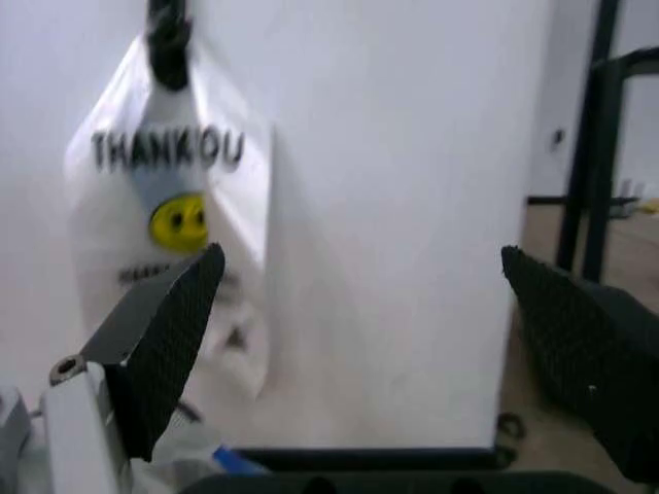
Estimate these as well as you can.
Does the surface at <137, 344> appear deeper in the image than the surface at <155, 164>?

no

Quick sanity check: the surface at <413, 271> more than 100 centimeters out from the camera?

no

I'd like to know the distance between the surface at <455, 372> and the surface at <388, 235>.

About 21.8 centimeters, straight-line.

